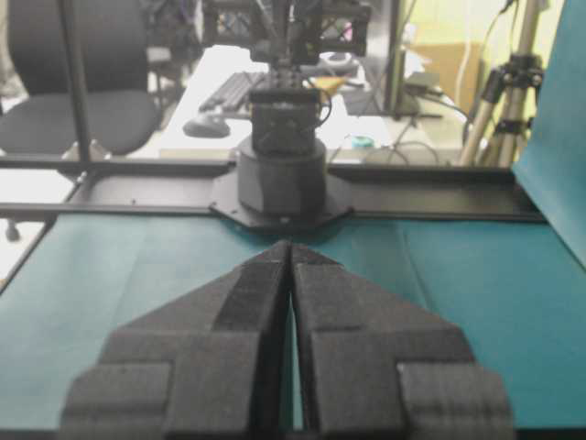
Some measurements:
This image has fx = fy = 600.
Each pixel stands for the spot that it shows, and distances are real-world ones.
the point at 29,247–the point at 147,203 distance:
0.18 m
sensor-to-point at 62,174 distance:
1.02 m
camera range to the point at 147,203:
0.89 m
